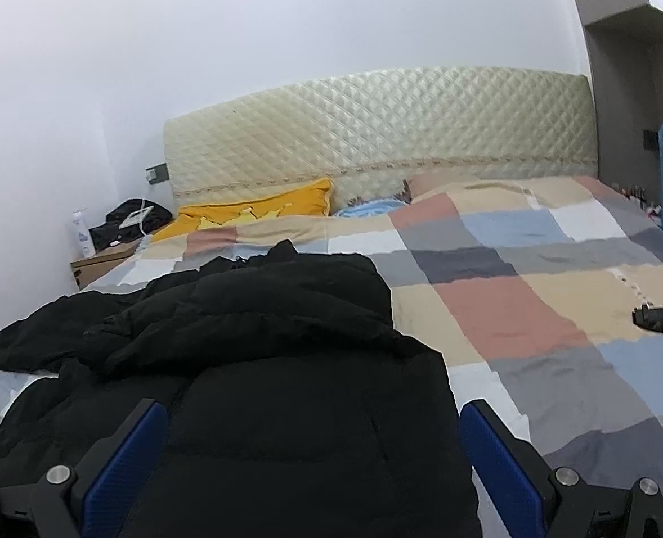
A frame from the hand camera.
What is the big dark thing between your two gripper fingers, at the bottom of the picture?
A black puffy jacket
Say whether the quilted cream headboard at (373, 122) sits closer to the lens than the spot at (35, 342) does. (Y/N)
N
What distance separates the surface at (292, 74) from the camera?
around 120.7 cm
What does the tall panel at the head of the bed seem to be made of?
It seems to be padded, quilted material that looks like leather or faux leather.
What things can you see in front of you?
I can see a bed with a checked cover, a cream headboard, a black puffy jacket, a yellow pillow, and a nightstand with a white bottle and a dark bundle on it.
